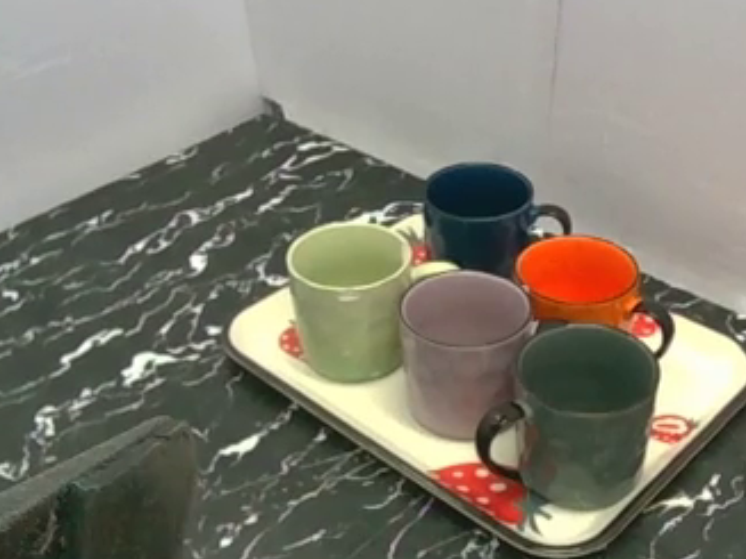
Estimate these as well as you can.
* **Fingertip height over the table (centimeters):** 38.0
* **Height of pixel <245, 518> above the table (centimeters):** 0.0
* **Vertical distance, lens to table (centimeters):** 48.6
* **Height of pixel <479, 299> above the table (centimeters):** 8.2
